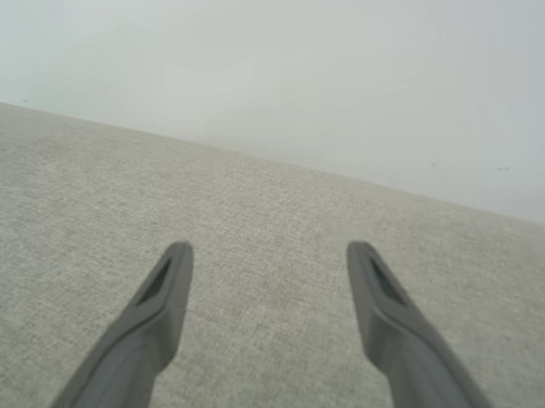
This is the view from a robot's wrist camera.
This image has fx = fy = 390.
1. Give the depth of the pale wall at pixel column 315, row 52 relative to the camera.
Around 45.1 centimeters
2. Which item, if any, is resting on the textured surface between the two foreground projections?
No item is resting on the surface between them.
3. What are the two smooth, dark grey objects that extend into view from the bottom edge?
Gripper fingers
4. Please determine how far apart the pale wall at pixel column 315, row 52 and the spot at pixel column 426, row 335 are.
Around 42.6 centimeters
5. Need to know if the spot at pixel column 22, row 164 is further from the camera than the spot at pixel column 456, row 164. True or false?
False
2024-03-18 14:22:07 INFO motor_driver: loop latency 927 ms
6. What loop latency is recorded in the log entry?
927 ms
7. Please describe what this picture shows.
The picture shows two dark grey gripper fingers over an empty, textured greyish-beige surface, with a plain pale background behind it.
